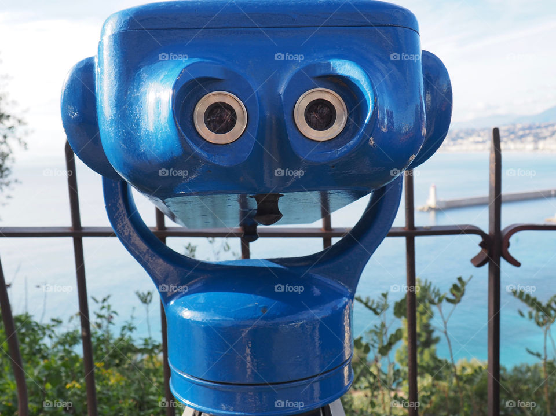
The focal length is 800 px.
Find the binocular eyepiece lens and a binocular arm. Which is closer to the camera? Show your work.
Binocular eyepiece lens: pixel (320, 114), depth ≈ 67.9 cm
Binocular arm: pixel (193, 269), depth ≈ 84.2 cm
Depths: 67.9 < 84.2
Closer to the camera: binocular eyepiece lens
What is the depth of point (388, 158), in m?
0.705
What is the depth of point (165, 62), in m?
0.682
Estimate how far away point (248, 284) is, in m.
0.798
